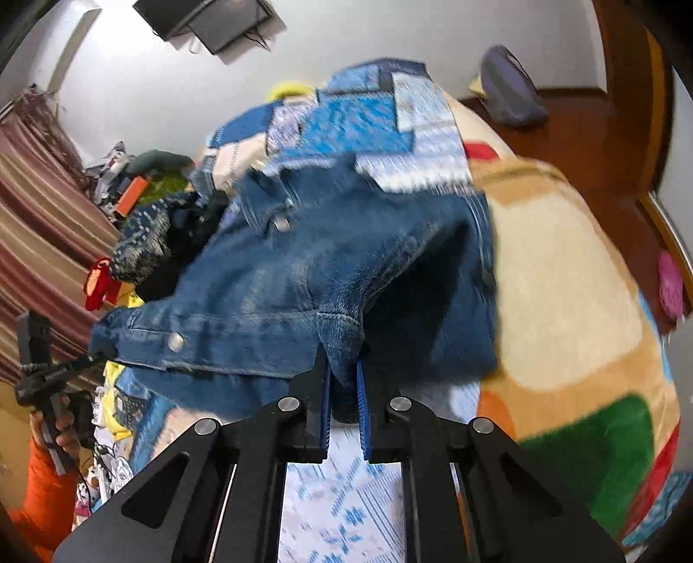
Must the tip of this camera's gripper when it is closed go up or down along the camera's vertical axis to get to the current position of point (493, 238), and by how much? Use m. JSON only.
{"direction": "up", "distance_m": 0.084}

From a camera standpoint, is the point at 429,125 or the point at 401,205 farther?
the point at 429,125

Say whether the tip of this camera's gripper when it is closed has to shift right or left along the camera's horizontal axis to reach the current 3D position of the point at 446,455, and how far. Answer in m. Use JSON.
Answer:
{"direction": "right", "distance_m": 0.027}

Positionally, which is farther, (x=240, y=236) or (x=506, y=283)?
(x=240, y=236)

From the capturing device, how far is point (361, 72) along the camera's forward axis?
22.28 inches

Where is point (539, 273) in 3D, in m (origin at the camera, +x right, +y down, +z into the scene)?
(0.176, -0.012, 0.186)

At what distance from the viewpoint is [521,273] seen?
0.636ft

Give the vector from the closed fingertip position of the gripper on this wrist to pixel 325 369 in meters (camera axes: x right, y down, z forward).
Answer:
(-0.006, -0.005, -0.032)

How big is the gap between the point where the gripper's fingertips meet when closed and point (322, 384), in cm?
4.1

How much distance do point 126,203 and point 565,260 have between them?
1967 millimetres

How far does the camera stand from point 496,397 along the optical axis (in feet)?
0.486

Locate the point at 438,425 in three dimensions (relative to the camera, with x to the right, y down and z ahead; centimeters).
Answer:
(2.9, 4.0, 6.6)

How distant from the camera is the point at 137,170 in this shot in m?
1.246

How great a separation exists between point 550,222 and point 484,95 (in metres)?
1.320

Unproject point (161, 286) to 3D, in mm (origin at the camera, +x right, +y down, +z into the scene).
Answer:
(-393, -1, 503)

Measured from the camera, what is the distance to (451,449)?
0.202 feet

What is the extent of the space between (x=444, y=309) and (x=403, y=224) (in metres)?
0.120

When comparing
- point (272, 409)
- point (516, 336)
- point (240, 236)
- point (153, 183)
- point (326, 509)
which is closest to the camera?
point (272, 409)

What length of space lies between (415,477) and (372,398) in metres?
0.033

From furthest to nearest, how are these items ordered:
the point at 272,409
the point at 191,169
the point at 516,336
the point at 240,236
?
the point at 191,169 → the point at 240,236 → the point at 516,336 → the point at 272,409

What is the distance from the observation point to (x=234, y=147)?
2.208ft

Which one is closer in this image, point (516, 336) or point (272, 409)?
point (272, 409)

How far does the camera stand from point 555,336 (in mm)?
152

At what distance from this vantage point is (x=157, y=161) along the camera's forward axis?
1347mm

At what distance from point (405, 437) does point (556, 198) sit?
1.020 ft

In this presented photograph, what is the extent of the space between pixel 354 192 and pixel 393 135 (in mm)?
242

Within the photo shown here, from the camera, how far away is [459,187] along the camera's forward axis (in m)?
0.280
